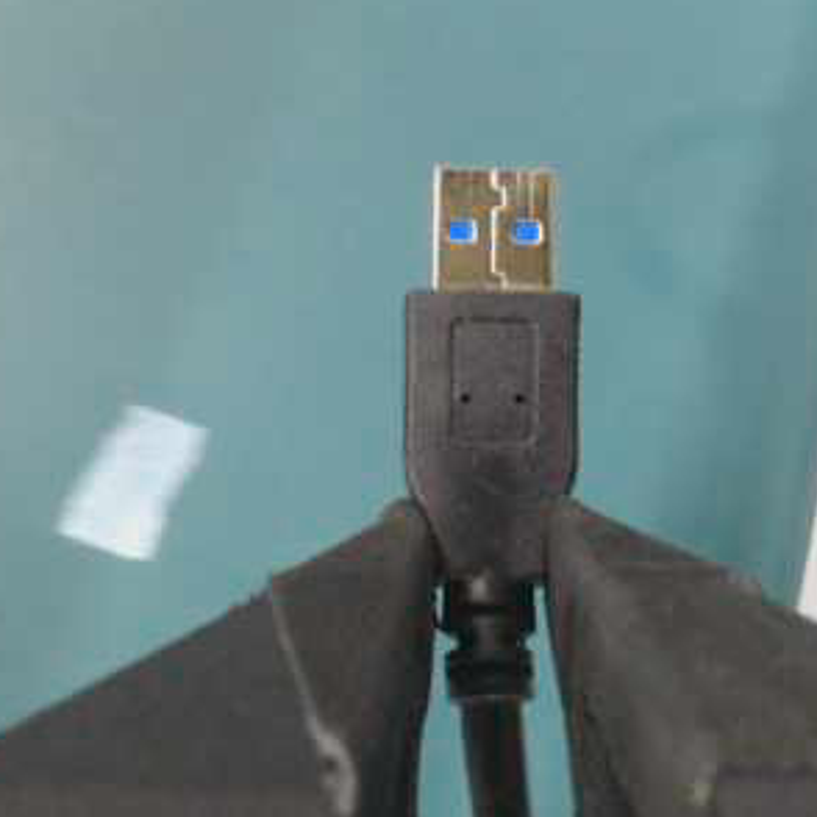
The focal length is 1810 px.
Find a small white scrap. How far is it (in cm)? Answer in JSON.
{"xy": [112, 512], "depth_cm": 21.2}
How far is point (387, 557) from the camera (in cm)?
13.5
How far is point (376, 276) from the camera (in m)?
0.219
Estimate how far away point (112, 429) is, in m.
0.214
